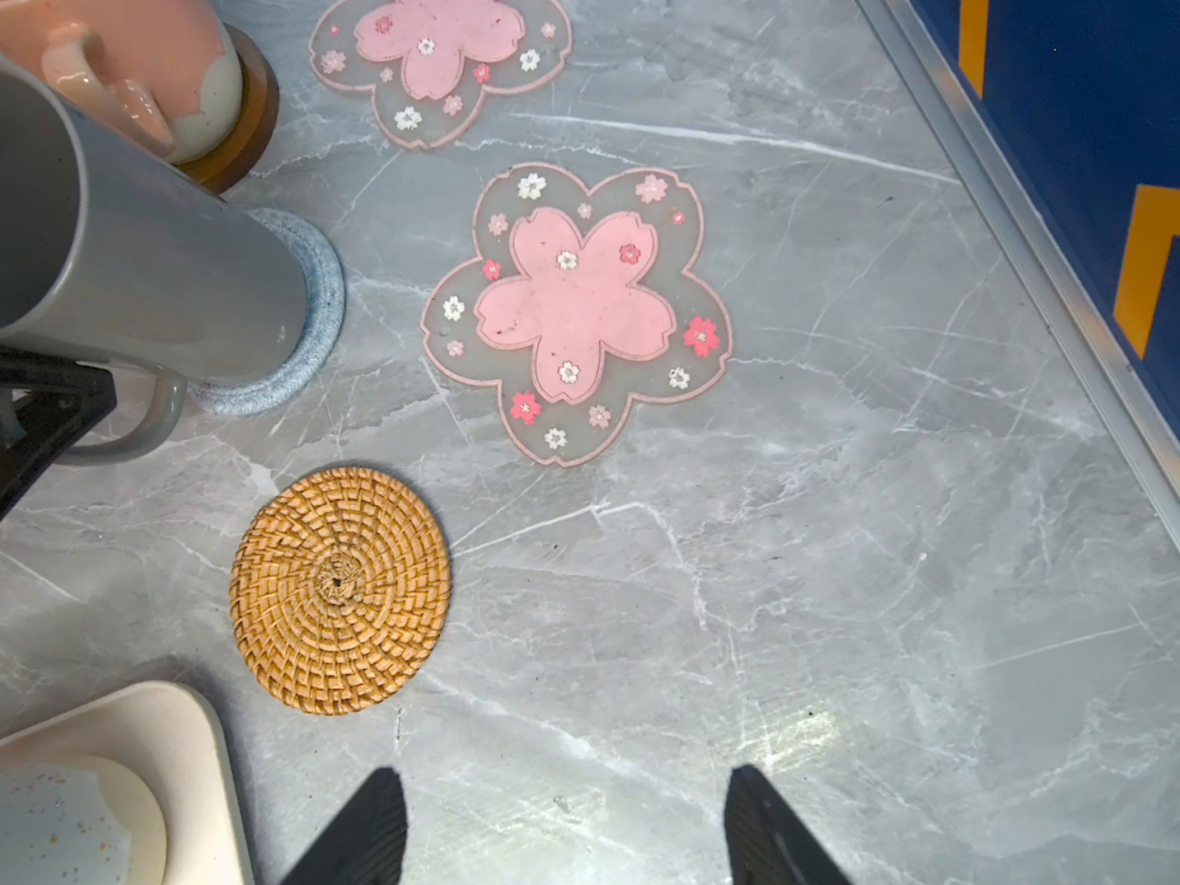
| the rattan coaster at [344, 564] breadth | 10.6cm. |
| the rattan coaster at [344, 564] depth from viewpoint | 26.4cm. |
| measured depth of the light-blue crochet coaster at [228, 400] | 28.8cm. |
